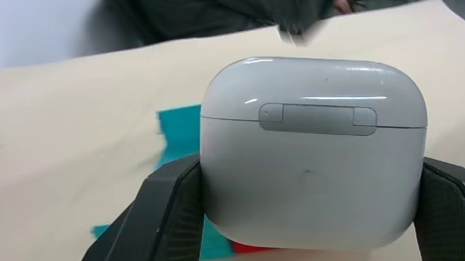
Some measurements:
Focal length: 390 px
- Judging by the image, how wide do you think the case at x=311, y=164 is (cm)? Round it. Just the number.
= 5
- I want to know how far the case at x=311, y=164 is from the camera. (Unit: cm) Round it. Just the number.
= 9
